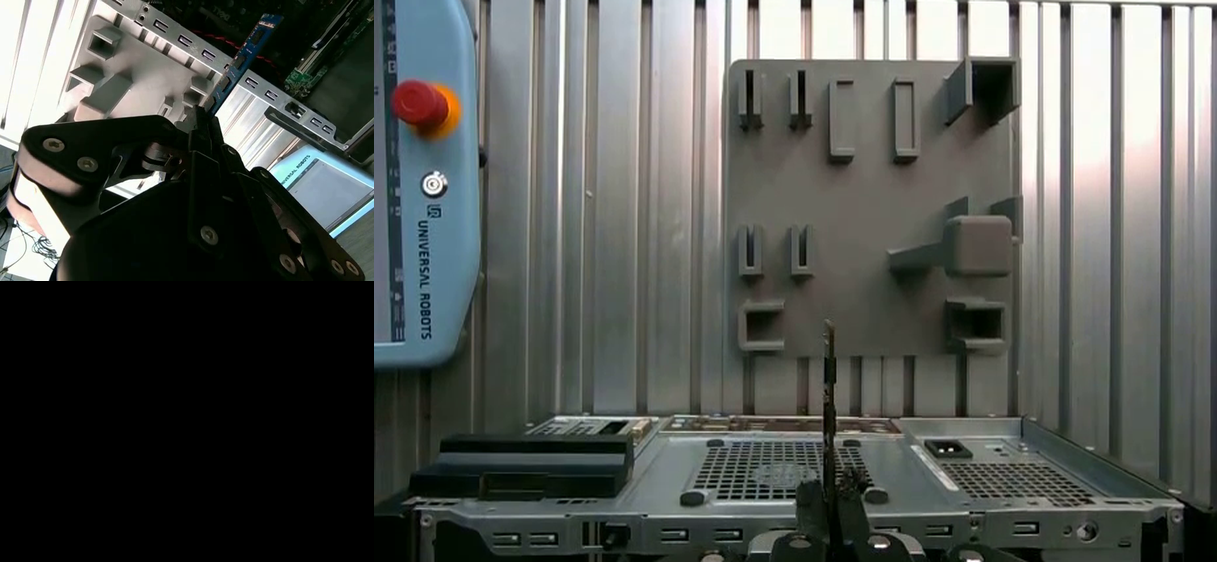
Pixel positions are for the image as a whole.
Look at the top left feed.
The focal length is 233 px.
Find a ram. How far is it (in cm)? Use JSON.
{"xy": [248, 55], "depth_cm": 14.5}
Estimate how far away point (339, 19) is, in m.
0.248
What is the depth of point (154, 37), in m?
0.339
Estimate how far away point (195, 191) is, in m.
0.081
